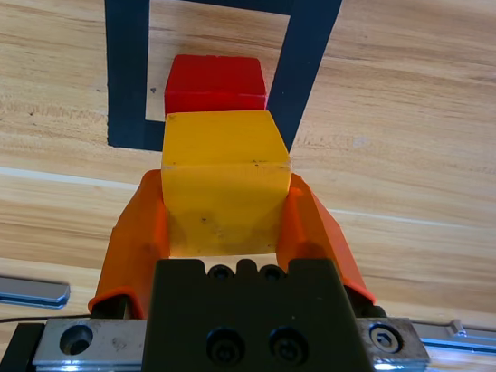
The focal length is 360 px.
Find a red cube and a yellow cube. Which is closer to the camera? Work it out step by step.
Red cube: at (205, 82), depth ~ 13.9 cm
Yellow cube: at (225, 158), depth ~ 11.3 cm
Comparison: 11.3 < 13.9
Closer: yellow cube
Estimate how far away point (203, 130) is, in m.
0.12
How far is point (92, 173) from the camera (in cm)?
21.5
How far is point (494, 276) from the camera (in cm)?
26.0
